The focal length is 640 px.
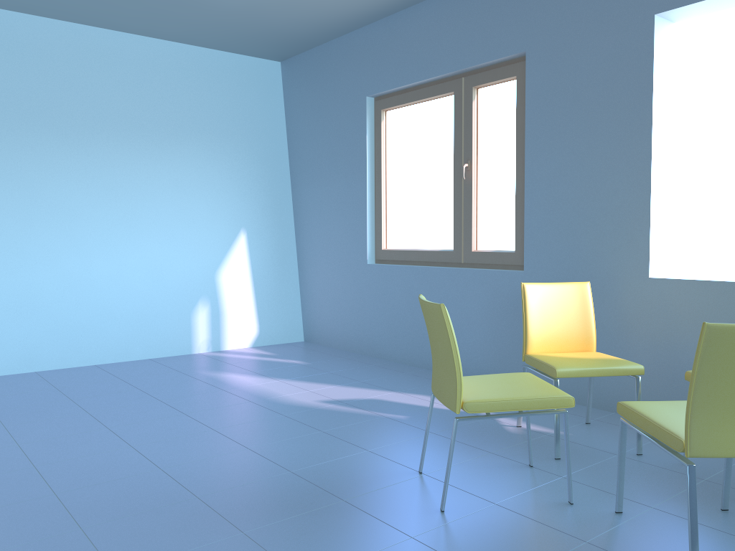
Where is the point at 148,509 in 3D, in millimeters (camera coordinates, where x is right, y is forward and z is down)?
(-744, 2168, 796)

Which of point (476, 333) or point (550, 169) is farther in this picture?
point (476, 333)

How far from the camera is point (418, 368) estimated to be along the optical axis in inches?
175

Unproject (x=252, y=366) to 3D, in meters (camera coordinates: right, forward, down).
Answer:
(-0.82, 4.53, 0.65)

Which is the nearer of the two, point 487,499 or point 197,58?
point 487,499

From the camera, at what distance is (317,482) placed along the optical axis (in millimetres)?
2393

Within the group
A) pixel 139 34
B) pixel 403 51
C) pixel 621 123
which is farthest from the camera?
pixel 139 34

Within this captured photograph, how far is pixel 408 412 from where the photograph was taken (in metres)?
3.34

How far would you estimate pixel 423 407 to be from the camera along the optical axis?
11.3 feet

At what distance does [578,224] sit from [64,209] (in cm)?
346

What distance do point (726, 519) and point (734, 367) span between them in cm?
73

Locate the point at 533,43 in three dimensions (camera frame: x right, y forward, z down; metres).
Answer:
(0.94, 3.60, -1.31)

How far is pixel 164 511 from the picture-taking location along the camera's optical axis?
2.15 m

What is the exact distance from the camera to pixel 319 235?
5380mm

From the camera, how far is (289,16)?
455cm

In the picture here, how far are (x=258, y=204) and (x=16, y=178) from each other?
1845 millimetres

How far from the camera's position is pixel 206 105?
526cm

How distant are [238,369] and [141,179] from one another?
65.9 inches

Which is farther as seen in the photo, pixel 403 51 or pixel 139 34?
pixel 139 34

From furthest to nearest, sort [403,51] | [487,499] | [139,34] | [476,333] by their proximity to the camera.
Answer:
[139,34]
[403,51]
[476,333]
[487,499]

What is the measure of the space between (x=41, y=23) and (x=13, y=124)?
0.79 meters

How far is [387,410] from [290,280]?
246 cm

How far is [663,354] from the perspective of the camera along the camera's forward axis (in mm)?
3089
